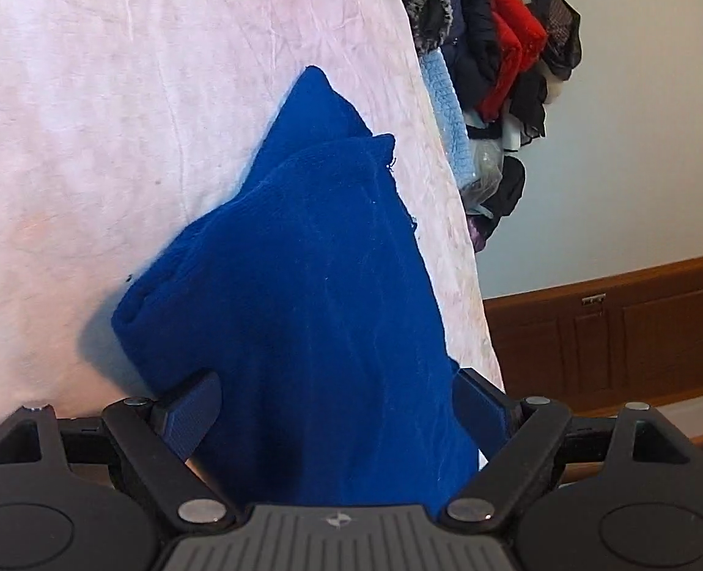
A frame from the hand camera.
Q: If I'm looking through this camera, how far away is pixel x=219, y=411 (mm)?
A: 134mm
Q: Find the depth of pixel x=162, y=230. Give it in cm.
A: 14.7cm
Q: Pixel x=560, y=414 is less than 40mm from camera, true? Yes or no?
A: No
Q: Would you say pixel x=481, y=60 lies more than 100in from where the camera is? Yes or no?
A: No
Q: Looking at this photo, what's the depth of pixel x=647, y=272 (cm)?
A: 210.1cm
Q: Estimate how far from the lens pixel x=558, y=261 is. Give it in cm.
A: 227.5cm
